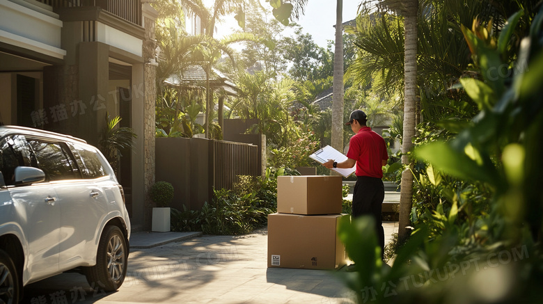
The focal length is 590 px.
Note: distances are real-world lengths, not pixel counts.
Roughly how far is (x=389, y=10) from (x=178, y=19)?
61.1 feet

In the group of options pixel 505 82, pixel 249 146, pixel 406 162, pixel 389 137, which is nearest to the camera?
pixel 505 82

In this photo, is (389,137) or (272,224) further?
(389,137)

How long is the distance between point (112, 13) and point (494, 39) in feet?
37.8

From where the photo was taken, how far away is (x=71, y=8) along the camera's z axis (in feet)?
38.9

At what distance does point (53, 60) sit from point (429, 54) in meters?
7.32

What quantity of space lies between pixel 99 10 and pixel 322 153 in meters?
6.28

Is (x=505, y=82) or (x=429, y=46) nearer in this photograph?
(x=505, y=82)

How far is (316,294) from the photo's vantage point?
626 centimetres

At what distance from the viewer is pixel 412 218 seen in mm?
8875

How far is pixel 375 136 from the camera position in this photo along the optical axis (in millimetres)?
7699

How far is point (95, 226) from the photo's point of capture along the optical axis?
250 inches

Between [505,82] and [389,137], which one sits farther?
[389,137]

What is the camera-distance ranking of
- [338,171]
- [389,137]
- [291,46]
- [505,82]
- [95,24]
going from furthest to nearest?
[291,46]
[389,137]
[95,24]
[338,171]
[505,82]

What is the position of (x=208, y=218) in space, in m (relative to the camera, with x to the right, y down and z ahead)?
(-1.43, 1.52, 13.42)

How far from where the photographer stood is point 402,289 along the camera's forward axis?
84 cm

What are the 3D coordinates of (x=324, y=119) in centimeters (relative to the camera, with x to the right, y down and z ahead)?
(342, -213, 3847)

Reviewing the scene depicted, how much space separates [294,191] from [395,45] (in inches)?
152

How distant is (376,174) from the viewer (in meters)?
7.52

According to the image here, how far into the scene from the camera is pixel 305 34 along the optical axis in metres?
58.8

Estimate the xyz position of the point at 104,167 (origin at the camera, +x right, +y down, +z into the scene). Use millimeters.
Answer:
(-1982, 182, 7035)

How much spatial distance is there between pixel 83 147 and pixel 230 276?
8.16 feet

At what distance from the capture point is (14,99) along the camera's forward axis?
14.4 meters
